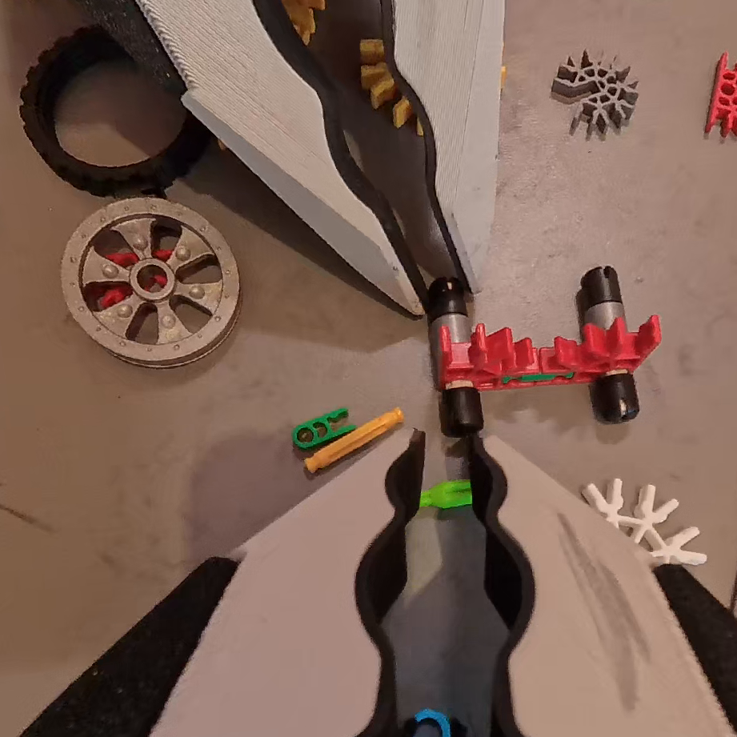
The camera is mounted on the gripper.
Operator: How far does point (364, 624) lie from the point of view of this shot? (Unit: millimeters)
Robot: Its depth is about 80 millimeters.
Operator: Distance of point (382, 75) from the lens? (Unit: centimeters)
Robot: It's 19.0 centimeters away.
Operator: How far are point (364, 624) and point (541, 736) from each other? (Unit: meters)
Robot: roughly 0.028 meters
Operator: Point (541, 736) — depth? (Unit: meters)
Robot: About 0.061 meters from the camera.
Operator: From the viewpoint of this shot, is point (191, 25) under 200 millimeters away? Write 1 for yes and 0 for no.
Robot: 1
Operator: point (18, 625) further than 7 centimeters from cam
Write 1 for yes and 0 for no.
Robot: 1
